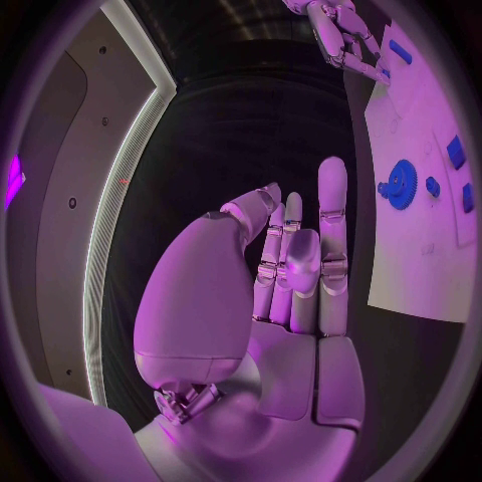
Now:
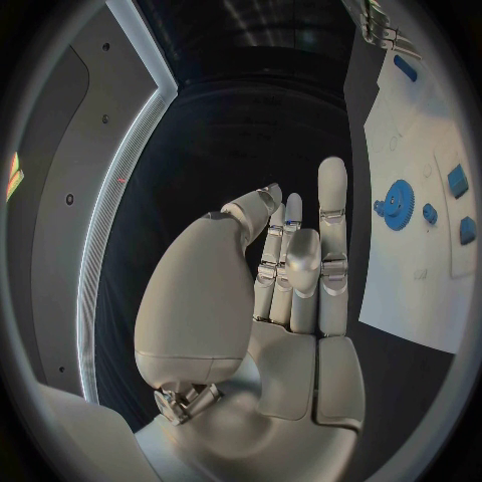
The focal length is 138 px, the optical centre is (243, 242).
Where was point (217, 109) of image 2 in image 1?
[216, 106]
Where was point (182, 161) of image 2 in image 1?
[183, 158]
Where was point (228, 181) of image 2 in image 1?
[230, 175]
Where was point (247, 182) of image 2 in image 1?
[249, 175]
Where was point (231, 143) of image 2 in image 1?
[232, 137]
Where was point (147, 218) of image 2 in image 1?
[150, 217]
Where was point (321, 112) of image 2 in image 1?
[321, 103]
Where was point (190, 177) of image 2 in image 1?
[192, 173]
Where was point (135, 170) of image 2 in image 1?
[136, 170]
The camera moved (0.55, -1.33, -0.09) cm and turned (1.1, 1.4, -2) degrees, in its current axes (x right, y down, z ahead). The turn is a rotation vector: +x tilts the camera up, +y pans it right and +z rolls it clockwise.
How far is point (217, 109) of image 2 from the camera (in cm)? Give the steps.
Match in image 1: (216, 106)
Lens distortion: too large to triangulate
Depth by eye ≈ 87.7 cm
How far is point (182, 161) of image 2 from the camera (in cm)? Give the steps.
Match in image 1: (183, 158)
Lens distortion: too large to triangulate
Depth by eye ≈ 86.4 cm
